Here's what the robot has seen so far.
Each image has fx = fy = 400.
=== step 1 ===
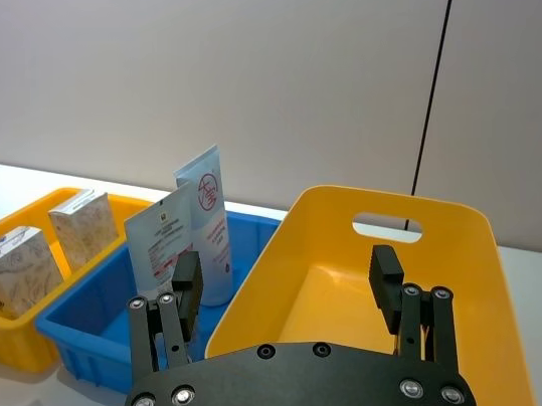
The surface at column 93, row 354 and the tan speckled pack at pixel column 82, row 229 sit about 165 mm from each other.
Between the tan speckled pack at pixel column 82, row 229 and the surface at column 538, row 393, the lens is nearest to the surface at column 538, row 393.
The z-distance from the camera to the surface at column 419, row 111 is 527 mm.
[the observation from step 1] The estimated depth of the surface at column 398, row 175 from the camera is 582 mm.
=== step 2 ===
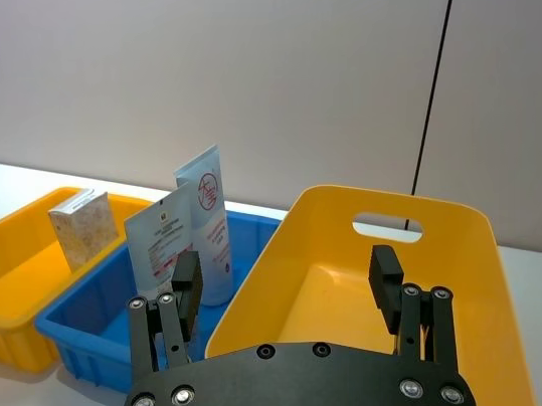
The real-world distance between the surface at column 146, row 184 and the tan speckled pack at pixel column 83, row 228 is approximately 295 mm.
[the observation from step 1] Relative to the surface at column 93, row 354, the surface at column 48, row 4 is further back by 290 mm.
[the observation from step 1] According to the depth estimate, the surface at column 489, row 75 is 482 mm from the camera.
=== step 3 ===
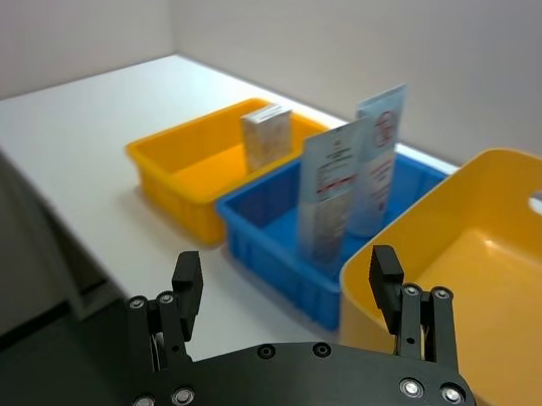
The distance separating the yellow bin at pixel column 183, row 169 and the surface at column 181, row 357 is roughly 510 mm.
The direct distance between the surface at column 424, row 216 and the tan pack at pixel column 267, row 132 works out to 232 mm.
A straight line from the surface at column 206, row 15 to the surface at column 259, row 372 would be 923 mm long.
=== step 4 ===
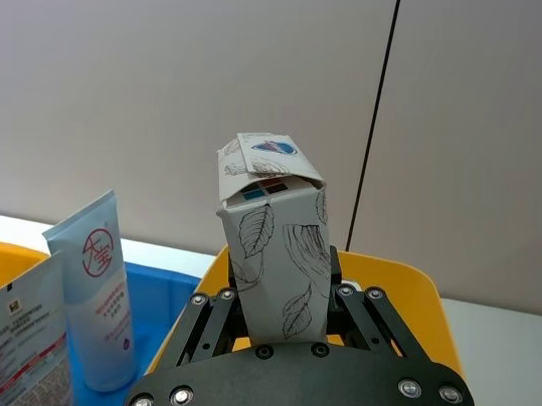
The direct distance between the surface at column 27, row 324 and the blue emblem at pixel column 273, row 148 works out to 180 mm.
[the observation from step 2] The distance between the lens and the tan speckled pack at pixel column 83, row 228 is 448 mm.
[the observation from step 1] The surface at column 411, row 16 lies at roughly 477 mm from the camera.
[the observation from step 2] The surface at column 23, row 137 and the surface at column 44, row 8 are 267 mm apart.
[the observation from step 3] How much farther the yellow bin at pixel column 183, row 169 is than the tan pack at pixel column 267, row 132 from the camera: 107 mm.
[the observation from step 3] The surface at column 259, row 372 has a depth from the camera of 114 mm.
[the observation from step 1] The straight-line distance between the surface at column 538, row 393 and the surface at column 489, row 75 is 356 mm.
